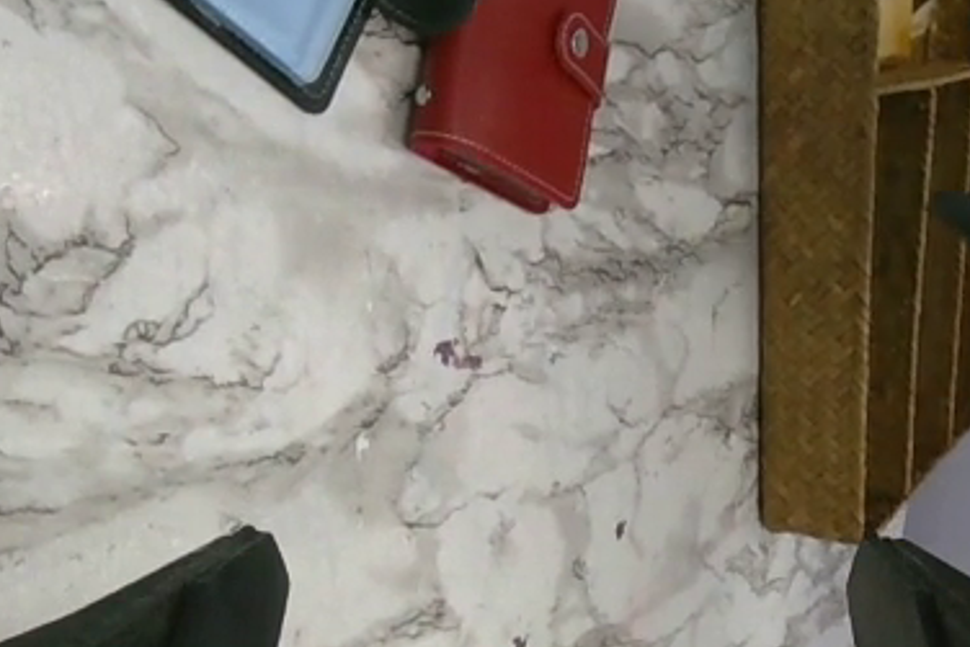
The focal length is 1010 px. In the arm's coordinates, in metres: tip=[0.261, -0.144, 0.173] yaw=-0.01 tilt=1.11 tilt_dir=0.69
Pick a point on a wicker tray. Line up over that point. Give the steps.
Wicker tray: at (839, 300)
Where the gripper would land: (8, 416)
Error right in the picture: about 0.386 m
Error up in the picture: about -0.011 m (as if seen from straight overhead; perspective puts the point's pixel above the landing spot)
Picture right, in the arm's axes = (cos(yaw), sin(yaw)) = (cos(-0.01), sin(-0.01)) = (1.000, -0.010)
Picture up, in the arm's axes = (-sin(yaw), cos(yaw)) = (0.010, 1.000)
Move = error right * picture right + error up * picture up = 0.386 * (1.000, -0.010) + (-0.011) * (0.010, 1.000) = (0.386, -0.015) m
New position = tip + move = (0.261, -0.144) + (0.386, -0.015) = (0.647, -0.159) m
Length of the move = sqrt(0.386^2 + (-0.015)^2) = 0.386 m
Lined up to begin with (within 0.02 m)? 0.386 >= 0.02, so no
